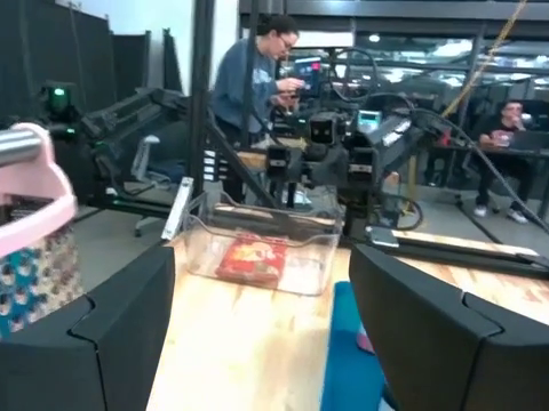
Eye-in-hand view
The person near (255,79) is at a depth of 6.4 feet.
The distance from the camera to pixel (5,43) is 7.6 feet.
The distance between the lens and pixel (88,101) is 10.5 feet.
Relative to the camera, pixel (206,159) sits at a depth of 2.7 feet.
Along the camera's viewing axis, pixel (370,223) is 2.6 feet out.
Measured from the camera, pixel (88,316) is 0.2 feet away.
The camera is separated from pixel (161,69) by 11.8 feet.
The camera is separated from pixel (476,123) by 14.4 feet.
